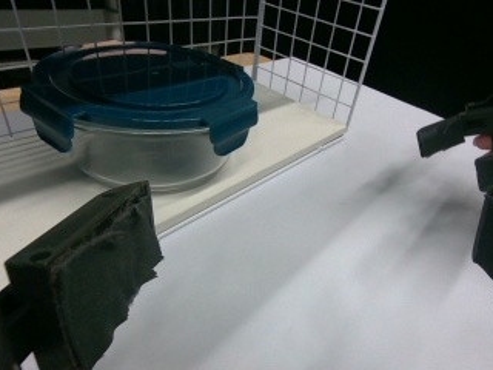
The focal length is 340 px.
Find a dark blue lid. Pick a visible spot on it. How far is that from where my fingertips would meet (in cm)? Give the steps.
Where the fingertips would meet: pixel (312, 207), depth: about 11.4 cm
Dark blue lid: pixel (137, 88), depth: about 26.1 cm
Forward = object depth - fingertip depth = 26.1 - 11.4 = 14.7 cm
Right of the fingertips: about -12.4 cm
Down from the fingertips: about -8.3 cm
Straight-line distance = sqrt(forward^2 + right^2 + down^2) = sqrt(14.7^2 + (-12.4)^2 + (-8.3)^2) = 20.9 cm
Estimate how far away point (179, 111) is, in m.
0.208
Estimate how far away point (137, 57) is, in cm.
27.7
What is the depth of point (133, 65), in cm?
27.2
